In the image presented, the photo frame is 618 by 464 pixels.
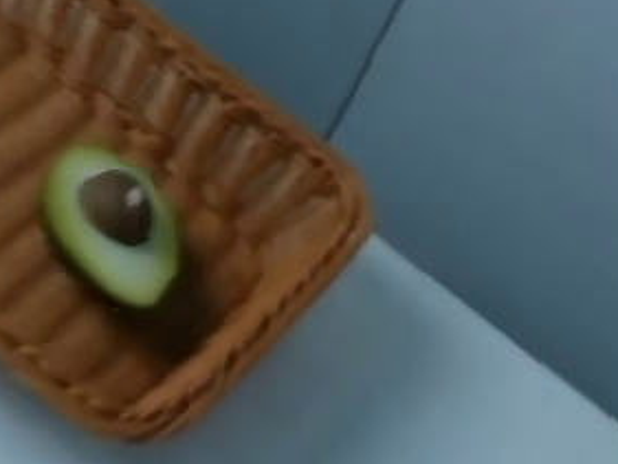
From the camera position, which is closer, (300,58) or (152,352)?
(152,352)

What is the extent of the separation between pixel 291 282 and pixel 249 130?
91 mm

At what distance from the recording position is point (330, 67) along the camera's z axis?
87.5 cm

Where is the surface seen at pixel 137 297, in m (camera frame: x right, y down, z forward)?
(-0.077, 0.029, 0.591)

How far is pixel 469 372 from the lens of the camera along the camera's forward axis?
2.227 feet

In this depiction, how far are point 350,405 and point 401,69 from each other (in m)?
0.251

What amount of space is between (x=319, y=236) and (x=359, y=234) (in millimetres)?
20

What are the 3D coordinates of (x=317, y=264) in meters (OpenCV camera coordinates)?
(0.004, 0.015, 0.603)

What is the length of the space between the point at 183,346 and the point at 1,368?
0.280 feet

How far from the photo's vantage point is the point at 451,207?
0.847 meters

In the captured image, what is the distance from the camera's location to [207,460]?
0.606m

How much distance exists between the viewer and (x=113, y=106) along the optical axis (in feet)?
2.223

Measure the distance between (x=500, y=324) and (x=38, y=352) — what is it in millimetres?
415

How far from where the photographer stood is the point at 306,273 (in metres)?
0.599

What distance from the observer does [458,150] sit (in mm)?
819

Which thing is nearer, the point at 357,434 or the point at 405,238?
the point at 357,434

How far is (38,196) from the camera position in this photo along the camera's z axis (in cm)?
64.3

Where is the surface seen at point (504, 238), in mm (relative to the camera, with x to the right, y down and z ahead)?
(122, 4, 832)

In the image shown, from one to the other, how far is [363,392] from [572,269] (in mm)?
213

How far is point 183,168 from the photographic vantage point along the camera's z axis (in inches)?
26.33
